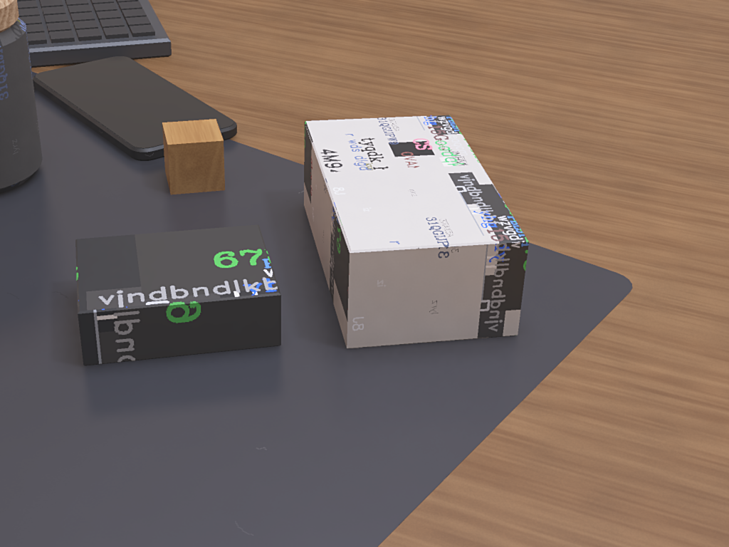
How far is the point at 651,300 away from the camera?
55.9cm

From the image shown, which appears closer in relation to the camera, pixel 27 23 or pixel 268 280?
pixel 268 280

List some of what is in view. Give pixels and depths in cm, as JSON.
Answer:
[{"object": "cube", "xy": [193, 156], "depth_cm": 63.1}, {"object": "box", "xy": [411, 232], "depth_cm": 50.4}]

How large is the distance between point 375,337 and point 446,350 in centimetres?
3.3

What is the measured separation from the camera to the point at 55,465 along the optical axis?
1.443 ft

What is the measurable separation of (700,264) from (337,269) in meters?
0.198

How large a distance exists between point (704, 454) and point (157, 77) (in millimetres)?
464

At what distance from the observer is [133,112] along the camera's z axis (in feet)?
2.349

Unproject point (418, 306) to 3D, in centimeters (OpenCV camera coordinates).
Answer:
(2.4, 1.5, 50.9)

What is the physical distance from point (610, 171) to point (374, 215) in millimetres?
224

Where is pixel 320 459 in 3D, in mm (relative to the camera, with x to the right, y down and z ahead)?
(-17, 73, 448)

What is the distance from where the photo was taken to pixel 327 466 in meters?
0.444

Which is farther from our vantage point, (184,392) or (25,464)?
(184,392)

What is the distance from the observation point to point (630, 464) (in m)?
0.452

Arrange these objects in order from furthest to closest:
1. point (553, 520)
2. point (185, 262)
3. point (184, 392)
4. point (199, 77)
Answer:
point (199, 77), point (185, 262), point (184, 392), point (553, 520)

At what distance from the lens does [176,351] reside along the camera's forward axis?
1.649 ft

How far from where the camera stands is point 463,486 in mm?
437

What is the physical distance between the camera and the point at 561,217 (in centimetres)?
63.1
